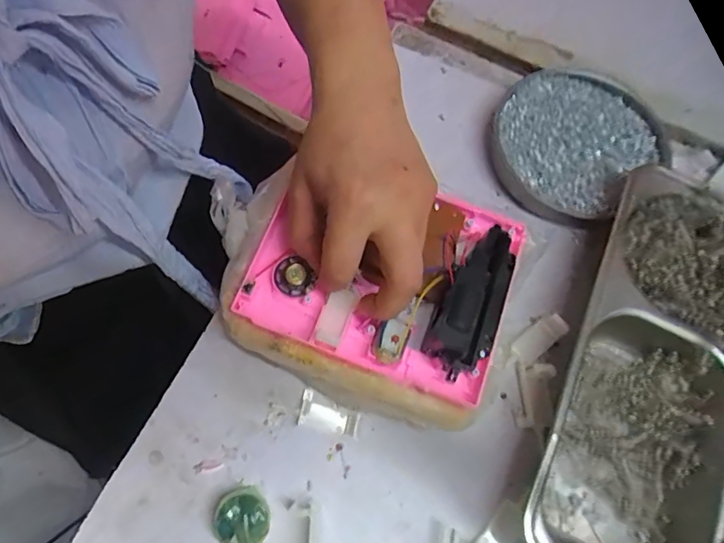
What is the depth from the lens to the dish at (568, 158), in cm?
37.4
